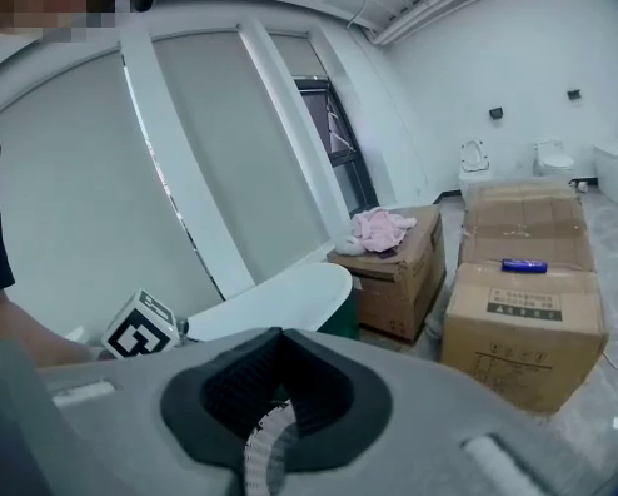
Input: Please report the distance between the lens and point [335, 120]. I need it in centimeters. Roughly is fine.
Output: Approx. 194 cm
Input: What distance is point [403, 160] from the camera at? I need it in centimeters. Roughly is fine.
Output: Approx. 211 cm
Input: in the picture how much farther away point [418, 140] is than point [170, 208]
I need it in centimeters. Roughly is fine.
Output: Approx. 138 cm
